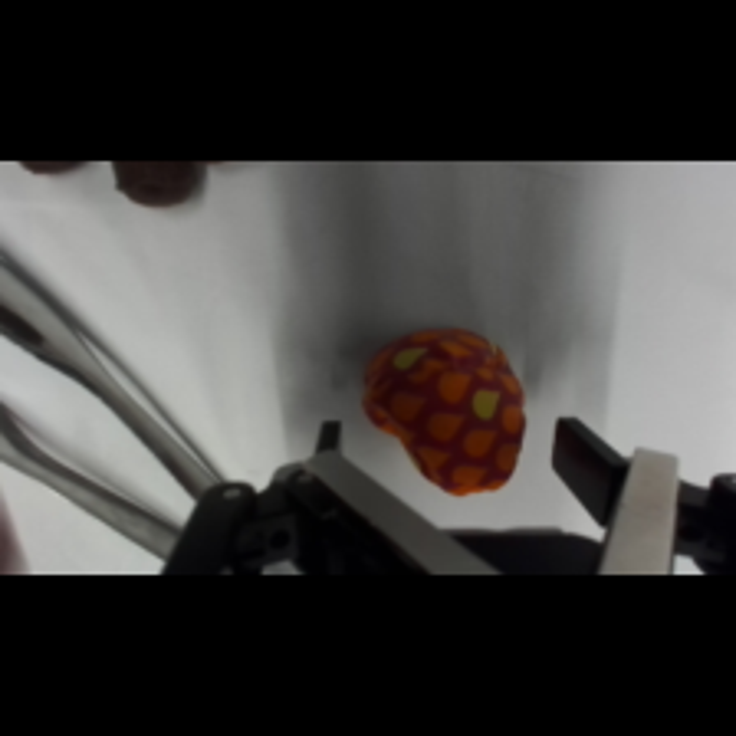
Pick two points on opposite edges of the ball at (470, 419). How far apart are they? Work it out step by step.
Actual size: about 6.1 cm
Edges: (394, 343), (514, 464)
Size in pixels = sqrt((514 - 394)^2 + (464 - 343)^2) = 170 px
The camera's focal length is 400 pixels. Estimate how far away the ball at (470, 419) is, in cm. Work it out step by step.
Distance from the camera = focal length * actual size / size in pixels = 400 * 6.1 / 170 = 14.4 cm
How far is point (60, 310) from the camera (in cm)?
16.8
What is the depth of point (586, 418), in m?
0.188
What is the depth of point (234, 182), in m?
0.157
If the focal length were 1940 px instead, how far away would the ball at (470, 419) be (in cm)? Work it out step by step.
Distance from the camera = focal length * actual size / size in pixels = 1940 * 6.1 / 170 = 69.6 cm
